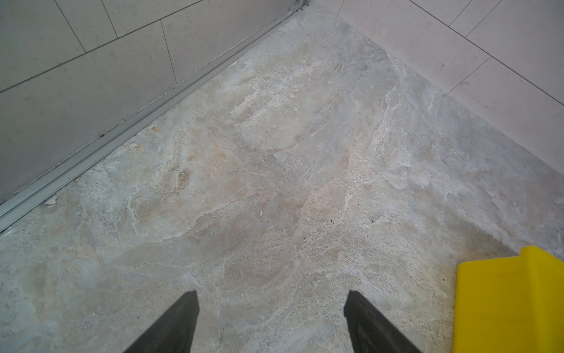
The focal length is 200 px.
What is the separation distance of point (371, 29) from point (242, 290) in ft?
1.75

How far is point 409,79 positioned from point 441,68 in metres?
0.08

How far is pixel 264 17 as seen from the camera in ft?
1.24

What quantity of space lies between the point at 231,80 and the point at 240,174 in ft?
0.46

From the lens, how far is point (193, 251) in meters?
0.19

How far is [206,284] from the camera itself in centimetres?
18.1

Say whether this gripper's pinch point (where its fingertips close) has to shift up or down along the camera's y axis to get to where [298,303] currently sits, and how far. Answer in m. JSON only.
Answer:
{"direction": "down", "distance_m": 0.058}

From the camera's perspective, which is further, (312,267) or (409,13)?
(409,13)

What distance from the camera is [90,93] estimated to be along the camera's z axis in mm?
218

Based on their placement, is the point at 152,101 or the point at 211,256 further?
the point at 152,101

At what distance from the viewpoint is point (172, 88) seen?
29.8cm

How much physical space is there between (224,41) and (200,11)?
61 mm

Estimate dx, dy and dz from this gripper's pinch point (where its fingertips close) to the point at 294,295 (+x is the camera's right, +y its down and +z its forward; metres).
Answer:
(0.020, 0.052, 0.101)

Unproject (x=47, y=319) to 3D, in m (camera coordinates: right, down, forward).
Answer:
(-0.172, 0.095, 0.148)

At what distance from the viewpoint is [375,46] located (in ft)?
1.35

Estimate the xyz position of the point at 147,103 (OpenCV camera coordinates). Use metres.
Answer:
(-0.181, -0.106, 0.278)

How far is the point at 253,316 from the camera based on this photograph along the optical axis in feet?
0.59

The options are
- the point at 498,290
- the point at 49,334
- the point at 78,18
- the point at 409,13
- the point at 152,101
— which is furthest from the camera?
the point at 409,13

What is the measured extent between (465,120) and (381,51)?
0.21 meters

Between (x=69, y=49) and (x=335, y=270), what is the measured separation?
0.33 meters

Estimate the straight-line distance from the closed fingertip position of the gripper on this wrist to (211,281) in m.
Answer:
0.11

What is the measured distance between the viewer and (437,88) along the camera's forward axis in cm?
40.6

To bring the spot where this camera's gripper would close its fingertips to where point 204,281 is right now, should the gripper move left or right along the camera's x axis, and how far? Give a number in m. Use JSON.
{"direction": "left", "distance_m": 0.064}

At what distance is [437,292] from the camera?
0.23m

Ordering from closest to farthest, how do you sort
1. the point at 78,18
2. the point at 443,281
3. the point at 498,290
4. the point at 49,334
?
the point at 49,334 < the point at 78,18 < the point at 498,290 < the point at 443,281

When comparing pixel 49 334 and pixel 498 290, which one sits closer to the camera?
pixel 49 334

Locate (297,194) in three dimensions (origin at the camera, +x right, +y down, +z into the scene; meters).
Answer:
(0.026, 0.012, 0.238)
